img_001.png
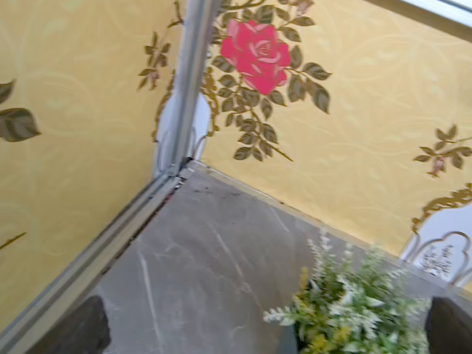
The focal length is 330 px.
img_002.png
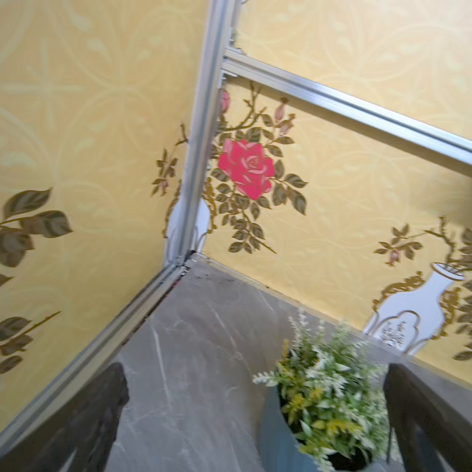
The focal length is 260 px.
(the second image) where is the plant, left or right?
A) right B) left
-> A
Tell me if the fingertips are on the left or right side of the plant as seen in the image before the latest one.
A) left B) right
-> A
